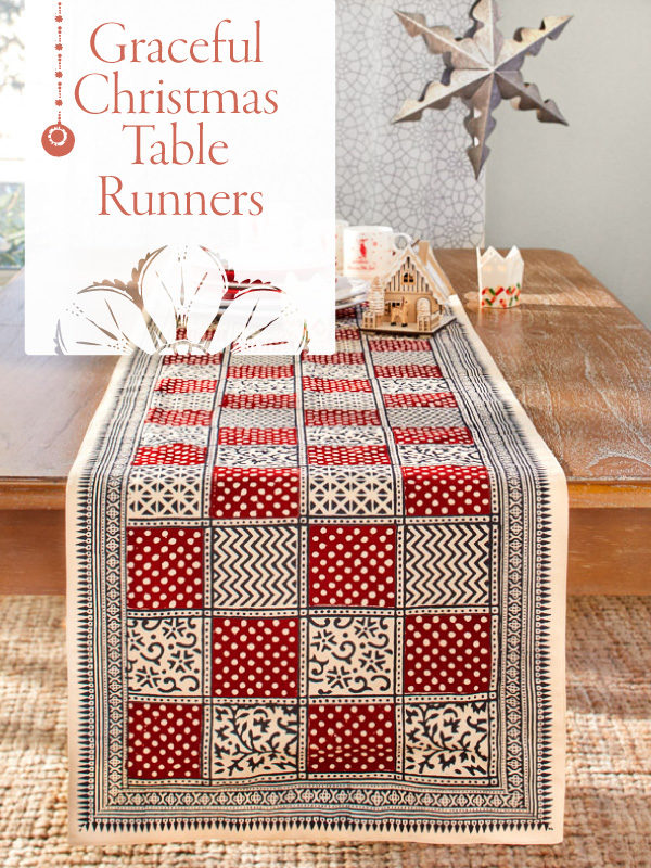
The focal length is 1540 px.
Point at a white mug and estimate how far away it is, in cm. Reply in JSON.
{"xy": [371, 250], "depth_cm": 223.6}
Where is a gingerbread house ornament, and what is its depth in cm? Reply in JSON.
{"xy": [408, 294], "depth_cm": 197.6}
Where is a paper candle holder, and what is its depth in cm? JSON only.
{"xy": [499, 278], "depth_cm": 211.6}
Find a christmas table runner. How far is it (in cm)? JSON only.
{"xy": [319, 598], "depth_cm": 150.0}
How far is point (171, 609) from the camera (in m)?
1.498
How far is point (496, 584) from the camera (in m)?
1.505
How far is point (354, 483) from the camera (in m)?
1.485
